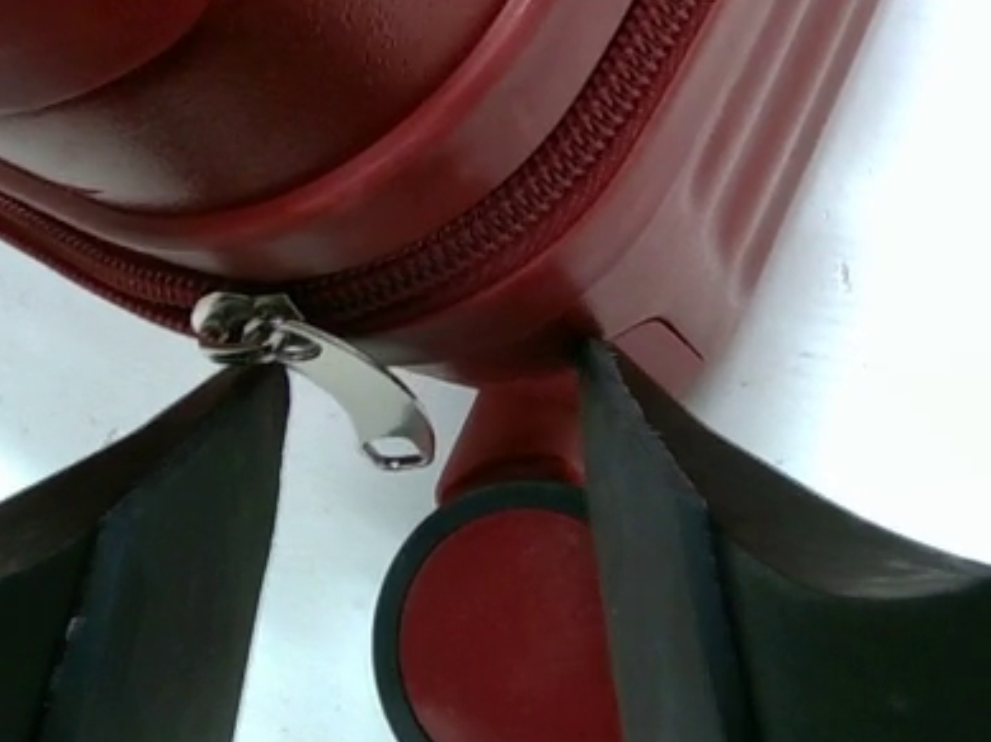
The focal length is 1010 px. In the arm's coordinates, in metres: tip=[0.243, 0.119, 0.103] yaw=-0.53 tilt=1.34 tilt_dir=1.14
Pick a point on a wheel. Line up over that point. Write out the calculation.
Wheel: at (489, 626)
Going straight down, the gripper lands at: (432, 368)
Offset right in the picture ≈ -0.012 m (measured in the arm's xy plane; from this camera angle, the point appears right of the landing spot)
Offset up in the picture ≈ -0.033 m
Picture right, in the arm's axes = (cos(yaw), sin(yaw)) = (cos(-0.53), sin(-0.53)) = (0.863, -0.506)
Picture up, in the arm's axes = (-sin(yaw), cos(yaw)) = (0.506, 0.863)
Move = offset right × picture right + offset up × picture up = -0.012 × (0.863, -0.506) + (-0.033) × (0.506, 0.863) = (-0.027, -0.022) m
New position = tip + move = (0.243, 0.119) + (-0.027, -0.022) = (0.216, 0.097) m
Length of the move = √((-0.027)² + (-0.022)²) = 0.035 m
Lined up to begin with (within 0.02 m)? 0.035 ≥ 0.02, so no
